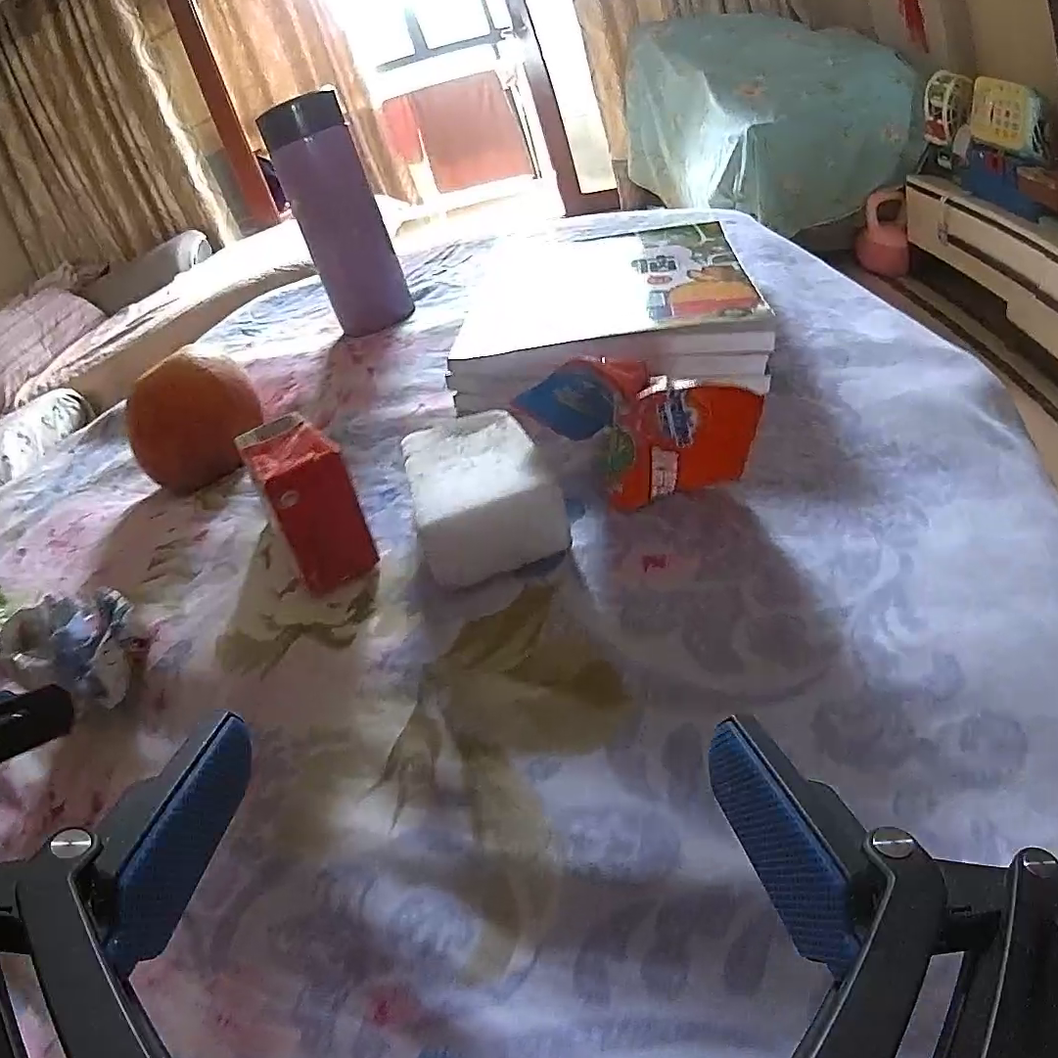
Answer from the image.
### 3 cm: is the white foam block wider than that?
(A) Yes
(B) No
(A)

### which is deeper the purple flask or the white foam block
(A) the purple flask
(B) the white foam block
(A)

